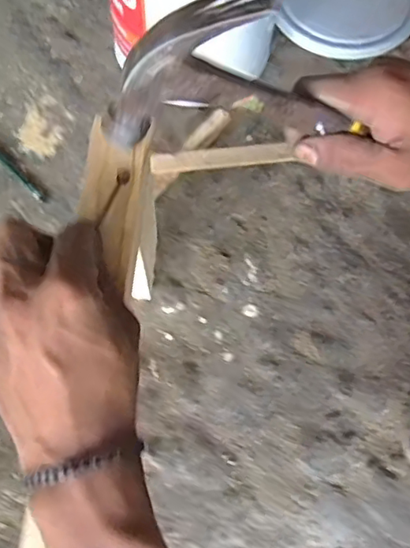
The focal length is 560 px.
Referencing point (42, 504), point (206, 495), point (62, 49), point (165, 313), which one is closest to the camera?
point (42, 504)

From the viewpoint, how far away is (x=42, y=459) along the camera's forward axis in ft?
0.849

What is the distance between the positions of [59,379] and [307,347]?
335 mm

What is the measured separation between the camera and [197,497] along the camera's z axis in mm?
491

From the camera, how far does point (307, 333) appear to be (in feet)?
1.802

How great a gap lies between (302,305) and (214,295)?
8.6 cm

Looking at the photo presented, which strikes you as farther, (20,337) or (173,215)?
(173,215)

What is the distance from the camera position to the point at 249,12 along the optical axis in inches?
9.56

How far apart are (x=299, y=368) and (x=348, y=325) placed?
65 millimetres

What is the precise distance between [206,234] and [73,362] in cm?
33.3

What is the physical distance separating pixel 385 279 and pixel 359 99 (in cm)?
29.3

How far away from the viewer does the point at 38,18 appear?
63.8cm

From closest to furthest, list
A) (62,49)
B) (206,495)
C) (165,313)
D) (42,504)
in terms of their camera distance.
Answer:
(42,504) < (206,495) < (165,313) < (62,49)

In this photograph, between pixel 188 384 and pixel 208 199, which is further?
pixel 208 199

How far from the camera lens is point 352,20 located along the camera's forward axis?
0.650 meters

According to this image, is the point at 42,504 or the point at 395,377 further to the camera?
the point at 395,377

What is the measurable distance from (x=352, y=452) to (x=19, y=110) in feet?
1.594

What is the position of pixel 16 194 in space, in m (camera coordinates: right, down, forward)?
(-0.195, -0.081, 0.571)

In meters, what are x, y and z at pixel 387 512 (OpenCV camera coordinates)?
(0.160, 0.210, 0.497)

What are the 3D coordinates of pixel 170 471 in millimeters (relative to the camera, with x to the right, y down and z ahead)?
(-31, 176, 494)

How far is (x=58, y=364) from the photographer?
0.254m

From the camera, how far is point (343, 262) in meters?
0.571

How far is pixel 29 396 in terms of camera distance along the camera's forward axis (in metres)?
0.262
